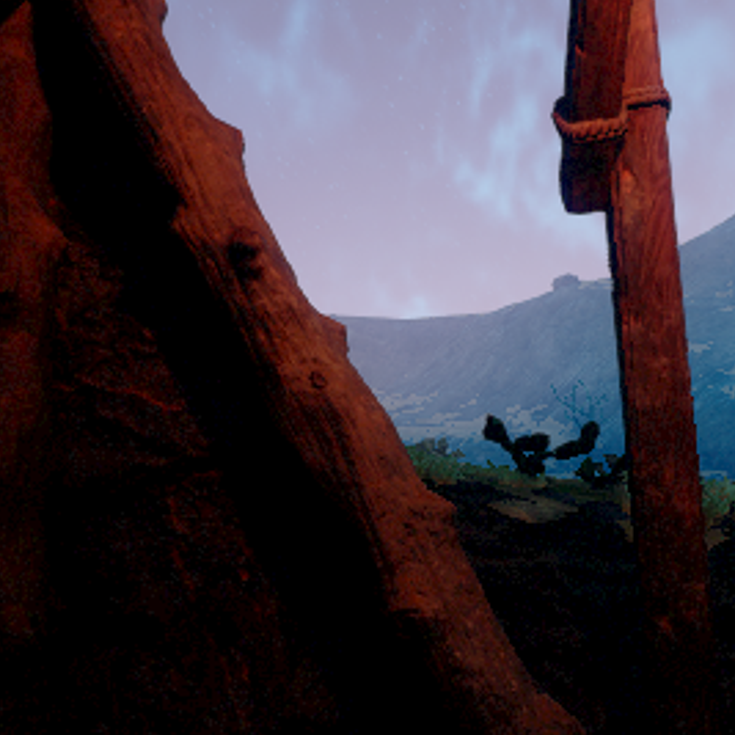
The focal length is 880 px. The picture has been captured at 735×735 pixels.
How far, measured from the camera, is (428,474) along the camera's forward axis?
581 centimetres

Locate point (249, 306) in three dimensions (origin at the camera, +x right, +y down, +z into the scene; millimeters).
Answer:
(-441, -208, 3311)

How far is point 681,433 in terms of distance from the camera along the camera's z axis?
3462mm

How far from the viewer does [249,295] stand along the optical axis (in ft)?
10.9

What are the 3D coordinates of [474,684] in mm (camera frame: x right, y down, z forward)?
(365, 1089, 2916)

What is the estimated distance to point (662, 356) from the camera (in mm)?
3516

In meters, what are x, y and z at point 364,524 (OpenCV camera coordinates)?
(-0.01, 0.57, 3.09)

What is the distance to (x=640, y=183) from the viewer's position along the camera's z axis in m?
3.64

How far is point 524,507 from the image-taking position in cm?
567

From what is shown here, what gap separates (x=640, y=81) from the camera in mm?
3706

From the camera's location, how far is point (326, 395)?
3236 millimetres

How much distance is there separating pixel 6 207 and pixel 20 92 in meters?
0.53

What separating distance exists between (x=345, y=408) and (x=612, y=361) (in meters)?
73.8

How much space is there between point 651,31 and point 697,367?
66.4 meters

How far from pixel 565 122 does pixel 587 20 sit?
0.39 metres

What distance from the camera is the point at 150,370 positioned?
3.58 m

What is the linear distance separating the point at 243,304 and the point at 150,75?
104 centimetres

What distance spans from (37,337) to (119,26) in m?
1.29
